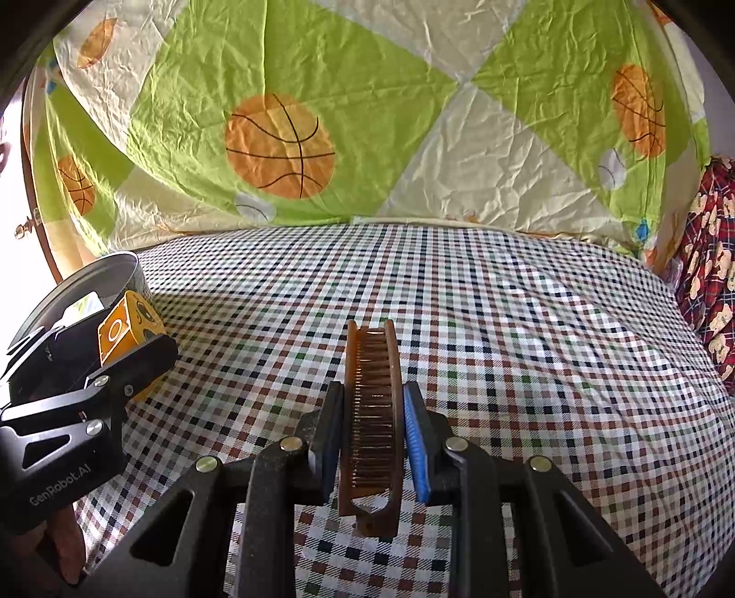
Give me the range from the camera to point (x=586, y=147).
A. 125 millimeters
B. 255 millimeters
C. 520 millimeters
B. 255 millimeters
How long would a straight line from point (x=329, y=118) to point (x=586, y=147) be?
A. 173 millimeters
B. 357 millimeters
B. 357 millimeters
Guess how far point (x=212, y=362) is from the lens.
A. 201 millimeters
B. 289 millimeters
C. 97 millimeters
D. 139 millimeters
A. 201 millimeters
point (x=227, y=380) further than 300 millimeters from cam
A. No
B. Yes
A. No
